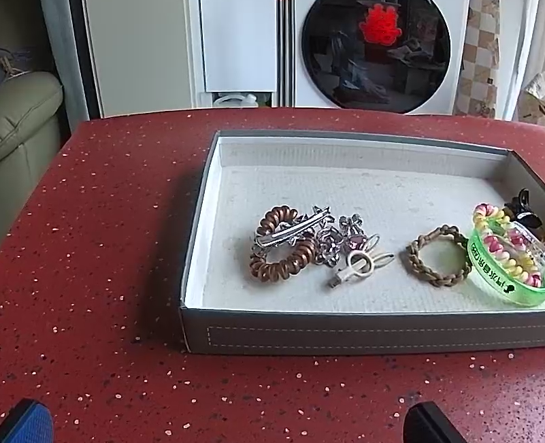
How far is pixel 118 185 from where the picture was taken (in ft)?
1.175

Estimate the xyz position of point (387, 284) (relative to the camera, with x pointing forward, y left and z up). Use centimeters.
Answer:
(25.4, -7.2, -3.7)

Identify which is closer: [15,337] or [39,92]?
[15,337]

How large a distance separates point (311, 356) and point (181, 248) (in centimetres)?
12.3

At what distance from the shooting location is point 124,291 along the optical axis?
249 mm

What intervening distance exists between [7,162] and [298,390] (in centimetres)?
85.3

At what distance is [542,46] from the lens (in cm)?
107.1

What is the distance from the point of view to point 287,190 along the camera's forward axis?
1.113 ft

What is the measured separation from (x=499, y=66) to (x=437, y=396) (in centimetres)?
155.4

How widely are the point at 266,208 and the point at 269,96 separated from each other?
45.86 inches

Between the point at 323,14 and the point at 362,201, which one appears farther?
the point at 323,14

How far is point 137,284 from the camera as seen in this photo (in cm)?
25.5

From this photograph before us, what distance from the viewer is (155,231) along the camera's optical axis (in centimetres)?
30.2

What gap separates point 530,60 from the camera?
1130 millimetres

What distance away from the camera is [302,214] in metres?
0.313

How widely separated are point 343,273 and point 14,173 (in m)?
0.833

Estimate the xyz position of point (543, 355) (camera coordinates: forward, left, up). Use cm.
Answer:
(21.2, -17.1, -7.5)

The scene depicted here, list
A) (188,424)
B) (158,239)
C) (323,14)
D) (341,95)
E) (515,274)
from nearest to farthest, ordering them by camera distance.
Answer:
(188,424) < (515,274) < (158,239) < (323,14) < (341,95)

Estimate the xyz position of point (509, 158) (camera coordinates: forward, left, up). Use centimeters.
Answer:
(36.7, -23.5, 6.9)

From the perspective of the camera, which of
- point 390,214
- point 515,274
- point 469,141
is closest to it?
point 515,274

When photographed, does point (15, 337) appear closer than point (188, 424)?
No

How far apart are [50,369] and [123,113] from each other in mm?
988

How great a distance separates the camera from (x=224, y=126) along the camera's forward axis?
18.18 inches
